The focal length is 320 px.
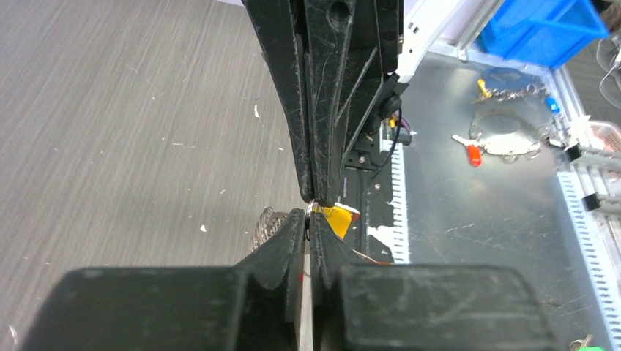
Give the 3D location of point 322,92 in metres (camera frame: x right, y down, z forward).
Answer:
(0.005, -0.034, 0.126)

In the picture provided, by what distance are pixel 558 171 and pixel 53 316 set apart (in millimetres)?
815

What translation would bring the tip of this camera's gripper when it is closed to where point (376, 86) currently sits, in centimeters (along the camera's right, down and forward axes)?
(3.8, -6.7, 2.0)

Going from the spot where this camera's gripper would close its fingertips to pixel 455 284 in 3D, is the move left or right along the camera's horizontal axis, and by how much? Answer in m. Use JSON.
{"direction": "right", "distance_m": 0.018}

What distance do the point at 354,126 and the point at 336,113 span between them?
31 mm

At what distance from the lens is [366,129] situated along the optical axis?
0.572m

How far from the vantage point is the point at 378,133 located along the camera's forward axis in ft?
1.945

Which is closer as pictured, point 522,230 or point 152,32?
point 522,230

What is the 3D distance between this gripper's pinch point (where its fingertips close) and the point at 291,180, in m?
0.381

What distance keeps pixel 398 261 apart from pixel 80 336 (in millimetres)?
505

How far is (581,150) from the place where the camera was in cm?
64.9

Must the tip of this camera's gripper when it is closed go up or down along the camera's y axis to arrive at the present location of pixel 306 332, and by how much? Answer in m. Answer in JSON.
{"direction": "down", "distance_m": 0.192}

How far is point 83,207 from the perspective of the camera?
0.449 metres

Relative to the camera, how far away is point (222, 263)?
1.471ft

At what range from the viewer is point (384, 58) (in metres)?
0.164

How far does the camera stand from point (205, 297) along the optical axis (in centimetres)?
3.9

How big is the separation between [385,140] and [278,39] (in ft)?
1.647

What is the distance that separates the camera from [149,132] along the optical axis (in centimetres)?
52.1

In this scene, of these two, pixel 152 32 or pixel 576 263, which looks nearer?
pixel 576 263

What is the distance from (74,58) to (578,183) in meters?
0.999

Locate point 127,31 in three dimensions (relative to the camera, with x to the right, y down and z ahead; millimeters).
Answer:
(-356, -285, 611)

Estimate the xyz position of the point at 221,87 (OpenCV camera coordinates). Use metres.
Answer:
(-0.166, -0.169, 0.590)

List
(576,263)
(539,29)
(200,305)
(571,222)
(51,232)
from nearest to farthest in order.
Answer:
(200,305) → (51,232) → (576,263) → (571,222) → (539,29)

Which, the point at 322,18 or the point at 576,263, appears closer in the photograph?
the point at 322,18

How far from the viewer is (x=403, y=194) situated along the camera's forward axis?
553 mm

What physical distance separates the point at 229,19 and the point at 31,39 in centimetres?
35.8

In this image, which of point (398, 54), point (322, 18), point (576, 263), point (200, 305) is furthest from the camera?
point (576, 263)
